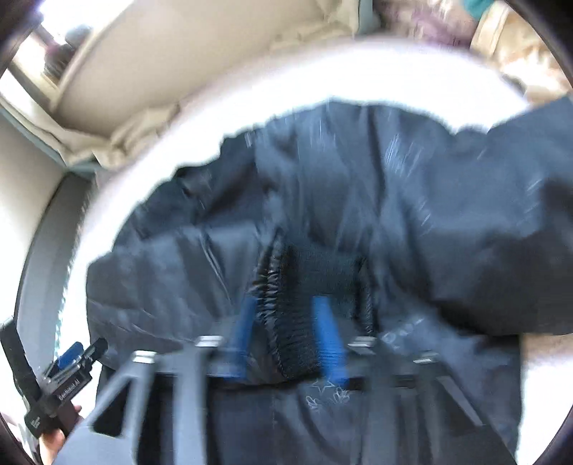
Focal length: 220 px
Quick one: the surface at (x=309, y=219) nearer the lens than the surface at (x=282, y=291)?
No.
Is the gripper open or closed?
The gripper is open, with a gap between its tips.
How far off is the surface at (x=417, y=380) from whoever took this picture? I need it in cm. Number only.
5.0
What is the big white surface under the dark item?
It looks like a bed with a white cover.
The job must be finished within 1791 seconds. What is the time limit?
1791 seconds
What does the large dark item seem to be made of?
It seems to be made of fabric.
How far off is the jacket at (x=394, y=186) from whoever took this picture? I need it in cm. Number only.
12.5
